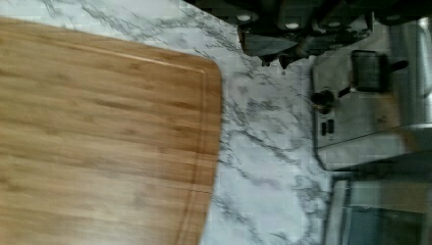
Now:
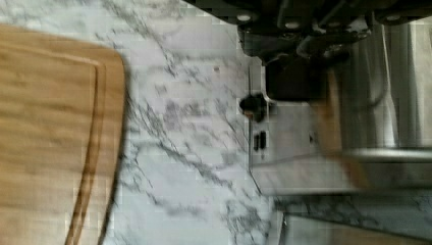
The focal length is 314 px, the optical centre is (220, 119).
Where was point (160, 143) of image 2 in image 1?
[244, 131]
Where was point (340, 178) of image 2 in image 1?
[399, 147]
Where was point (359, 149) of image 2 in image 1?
[414, 125]
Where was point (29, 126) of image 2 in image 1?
[157, 117]
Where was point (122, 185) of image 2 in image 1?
[220, 162]
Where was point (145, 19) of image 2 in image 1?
[229, 36]
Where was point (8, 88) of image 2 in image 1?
[141, 90]
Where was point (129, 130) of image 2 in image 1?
[222, 121]
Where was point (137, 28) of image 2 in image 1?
[223, 43]
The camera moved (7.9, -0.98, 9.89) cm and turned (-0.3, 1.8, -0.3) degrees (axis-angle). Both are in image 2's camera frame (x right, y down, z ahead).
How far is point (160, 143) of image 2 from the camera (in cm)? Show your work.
Match in image 1: (244, 131)
Lens distortion: small
With the camera's turn undone = (244, 131) rotated by (0.3, -1.8, 0.3) degrees = (234, 129)
Parallax in x = 234 − 160 = 74 px
Pixels from centre = 234 − 220 = 14 px
Depth = (focal length × move right − pixels from centre × move ahead) / parallax = (314 × 7.9 − 14 × 9.89) / 74 = (2480.6 − 138.46) / 74 = 2342.14 / 74 = 31.7 cm
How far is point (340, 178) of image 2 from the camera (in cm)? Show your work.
Match in image 1: (399, 147)
Lens distortion: small
With the camera's turn undone = (399, 147) rotated by (0.3, -1.8, 0.3) degrees = (386, 146)
Parallax in x = 386 − 340 = 46 px
Pixels from centre = 386 − 220 = 166 px
Depth = (focal length × move right − pixels from centre × move ahead) / parallax = (314 × 7.9 − 166 × 9.89) / 46 = (2480.6 − 1641.74) / 46 = 838.86 / 46 = 18.2 cm
